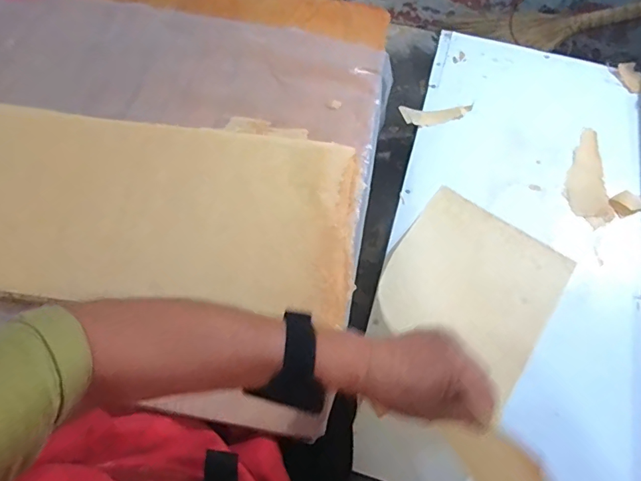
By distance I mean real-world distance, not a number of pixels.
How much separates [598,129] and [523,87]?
166 millimetres

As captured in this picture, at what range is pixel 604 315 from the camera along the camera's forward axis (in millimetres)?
705

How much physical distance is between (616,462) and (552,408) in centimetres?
9.8

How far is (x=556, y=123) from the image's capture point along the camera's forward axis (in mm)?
884

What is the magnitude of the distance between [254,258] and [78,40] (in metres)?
0.547

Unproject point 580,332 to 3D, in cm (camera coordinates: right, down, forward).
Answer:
(41.2, 14.6, 70.4)

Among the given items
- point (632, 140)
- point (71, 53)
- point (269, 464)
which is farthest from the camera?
point (632, 140)

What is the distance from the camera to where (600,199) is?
2.633ft

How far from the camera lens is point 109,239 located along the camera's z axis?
20.48 inches

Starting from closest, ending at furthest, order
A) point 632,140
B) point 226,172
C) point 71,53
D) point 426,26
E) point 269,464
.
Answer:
point 269,464
point 226,172
point 71,53
point 632,140
point 426,26

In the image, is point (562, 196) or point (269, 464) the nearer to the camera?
point (269, 464)

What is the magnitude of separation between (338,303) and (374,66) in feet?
1.517

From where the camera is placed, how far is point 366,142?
694 millimetres

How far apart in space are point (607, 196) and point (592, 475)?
476 mm

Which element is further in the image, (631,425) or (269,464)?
(631,425)

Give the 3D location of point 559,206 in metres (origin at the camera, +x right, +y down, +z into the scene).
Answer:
(0.424, -0.059, 0.788)

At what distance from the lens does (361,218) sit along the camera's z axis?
0.642 m

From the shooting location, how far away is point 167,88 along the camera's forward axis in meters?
0.707

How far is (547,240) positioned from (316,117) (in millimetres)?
450

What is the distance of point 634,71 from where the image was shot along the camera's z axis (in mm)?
958

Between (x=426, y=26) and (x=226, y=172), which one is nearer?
(x=226, y=172)

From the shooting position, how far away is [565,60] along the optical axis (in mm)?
981

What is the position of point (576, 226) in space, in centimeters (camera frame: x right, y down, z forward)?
(44.6, -2.4, 77.5)
